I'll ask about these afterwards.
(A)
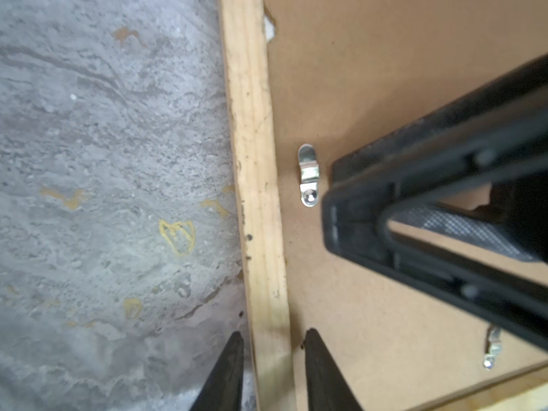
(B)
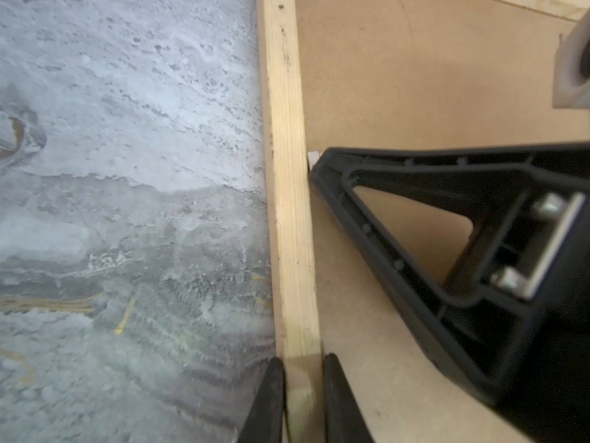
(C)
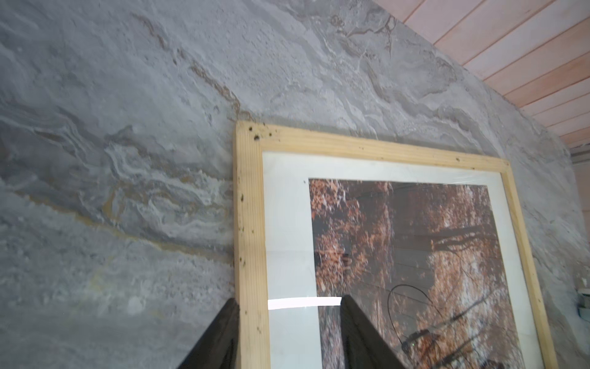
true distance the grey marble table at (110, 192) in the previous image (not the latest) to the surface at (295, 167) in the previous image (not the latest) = 7.3 centimetres.
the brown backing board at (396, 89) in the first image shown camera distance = 10.6 centimetres.
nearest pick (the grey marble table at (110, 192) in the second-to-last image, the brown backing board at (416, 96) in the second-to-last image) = The grey marble table.
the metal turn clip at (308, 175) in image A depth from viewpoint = 9.5 centimetres.
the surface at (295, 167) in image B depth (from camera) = 9.7 centimetres.
